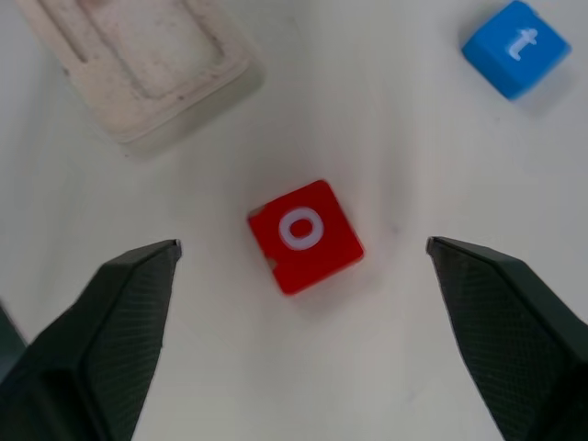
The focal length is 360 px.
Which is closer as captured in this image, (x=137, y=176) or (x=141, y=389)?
(x=141, y=389)

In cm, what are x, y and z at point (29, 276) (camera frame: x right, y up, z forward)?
(-10.9, -2.4, 15.1)

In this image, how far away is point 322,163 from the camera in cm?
15.9

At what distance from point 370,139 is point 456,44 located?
65 millimetres

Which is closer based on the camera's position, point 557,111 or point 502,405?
point 502,405

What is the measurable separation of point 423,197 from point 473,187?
0.077 ft

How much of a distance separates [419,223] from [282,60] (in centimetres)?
9.8

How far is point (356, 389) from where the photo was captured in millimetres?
141

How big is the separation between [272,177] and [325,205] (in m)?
0.029

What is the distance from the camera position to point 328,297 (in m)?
0.145

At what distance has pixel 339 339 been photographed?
143mm

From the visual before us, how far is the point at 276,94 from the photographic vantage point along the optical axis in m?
0.167

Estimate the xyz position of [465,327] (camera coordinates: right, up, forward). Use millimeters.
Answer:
(41, -25, 84)

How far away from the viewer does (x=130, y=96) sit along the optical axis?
6.16 inches

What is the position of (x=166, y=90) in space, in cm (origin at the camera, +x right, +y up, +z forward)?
(-5.4, 5.7, 15.9)

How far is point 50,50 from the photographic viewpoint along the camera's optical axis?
0.168 metres

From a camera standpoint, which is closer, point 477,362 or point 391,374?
point 477,362

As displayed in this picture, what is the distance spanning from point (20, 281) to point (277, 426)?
0.122 m

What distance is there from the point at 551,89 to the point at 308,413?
0.180 m

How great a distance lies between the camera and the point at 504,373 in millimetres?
70

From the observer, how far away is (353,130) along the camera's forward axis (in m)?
0.162
